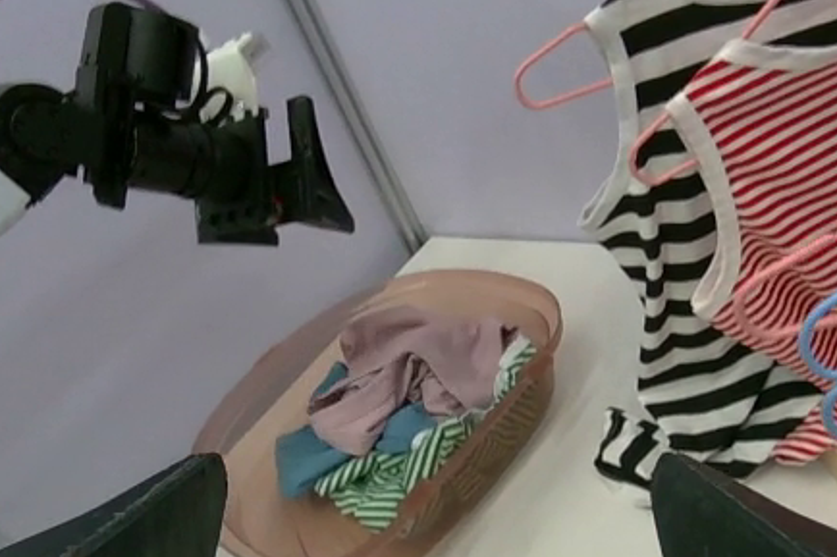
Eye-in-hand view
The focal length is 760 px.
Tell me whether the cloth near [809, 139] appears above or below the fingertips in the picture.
Above.
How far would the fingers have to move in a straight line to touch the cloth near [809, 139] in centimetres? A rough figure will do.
40 centimeters.
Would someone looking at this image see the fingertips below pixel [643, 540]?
No.
